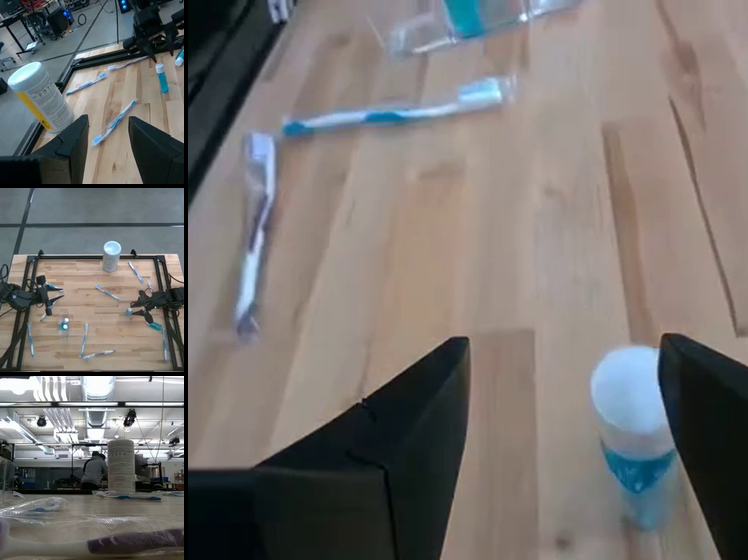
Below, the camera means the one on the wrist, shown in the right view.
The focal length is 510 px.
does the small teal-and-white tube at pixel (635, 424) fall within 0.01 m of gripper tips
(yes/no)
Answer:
no
